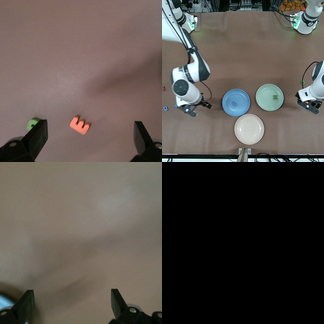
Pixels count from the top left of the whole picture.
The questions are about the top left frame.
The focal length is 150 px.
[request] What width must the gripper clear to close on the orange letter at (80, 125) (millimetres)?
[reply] 32 mm.
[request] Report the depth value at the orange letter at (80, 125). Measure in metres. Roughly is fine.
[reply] 0.25 m.
